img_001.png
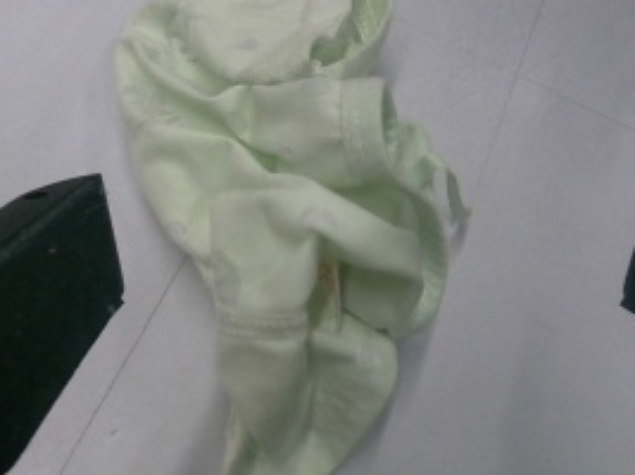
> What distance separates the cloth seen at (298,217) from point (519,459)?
12.2 centimeters.
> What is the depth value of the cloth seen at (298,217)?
13.3 centimeters.
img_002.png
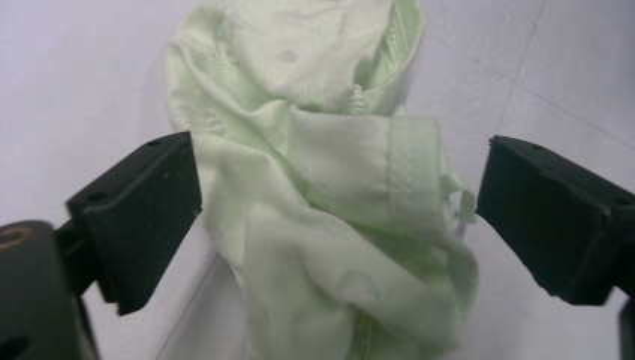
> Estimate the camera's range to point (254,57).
12.6 centimeters.
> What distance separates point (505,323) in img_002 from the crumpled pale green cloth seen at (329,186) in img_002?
11.4 centimeters.
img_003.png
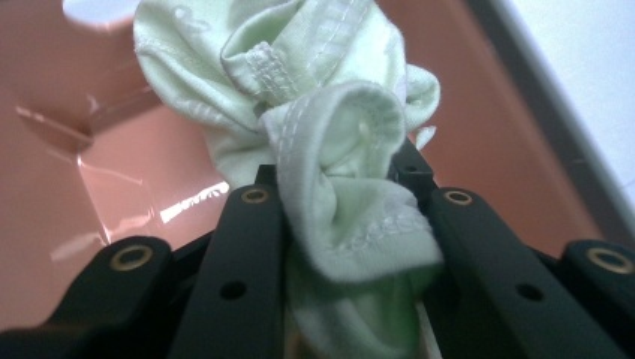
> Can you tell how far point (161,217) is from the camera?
16.9 centimeters.
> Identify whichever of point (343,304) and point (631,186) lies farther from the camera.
Point (631,186).
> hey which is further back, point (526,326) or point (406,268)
Point (406,268).
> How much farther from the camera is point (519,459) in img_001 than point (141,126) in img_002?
3.5 centimeters.
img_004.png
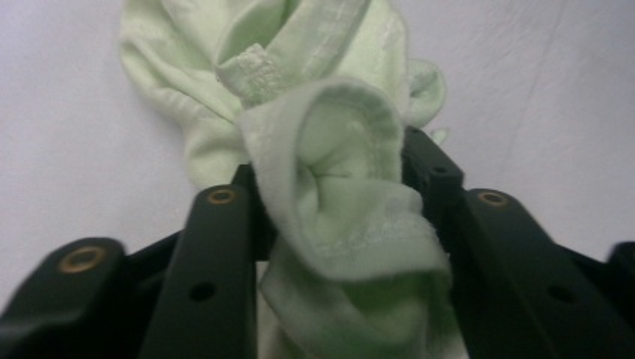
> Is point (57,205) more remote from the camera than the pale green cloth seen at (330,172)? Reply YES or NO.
YES.
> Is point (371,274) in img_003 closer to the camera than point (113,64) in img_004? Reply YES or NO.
YES.
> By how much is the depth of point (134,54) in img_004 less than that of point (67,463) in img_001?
5.5 centimeters.
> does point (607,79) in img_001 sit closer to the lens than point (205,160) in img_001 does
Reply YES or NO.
NO.
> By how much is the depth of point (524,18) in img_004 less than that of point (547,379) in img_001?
3.8 centimeters.
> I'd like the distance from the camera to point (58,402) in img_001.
16.7 centimeters.
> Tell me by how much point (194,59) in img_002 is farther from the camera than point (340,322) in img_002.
5.1 centimeters.
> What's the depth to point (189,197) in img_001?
17.4 centimeters.
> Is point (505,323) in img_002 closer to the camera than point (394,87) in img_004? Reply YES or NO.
NO.
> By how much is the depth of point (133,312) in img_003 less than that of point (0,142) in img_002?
8.2 centimeters.
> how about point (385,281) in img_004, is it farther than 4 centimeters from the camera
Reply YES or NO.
YES.
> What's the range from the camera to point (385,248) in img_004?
7.4 centimeters.
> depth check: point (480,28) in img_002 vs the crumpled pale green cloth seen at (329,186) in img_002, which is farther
Point (480,28) in img_002.
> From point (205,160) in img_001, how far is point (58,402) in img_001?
9.1 centimeters.
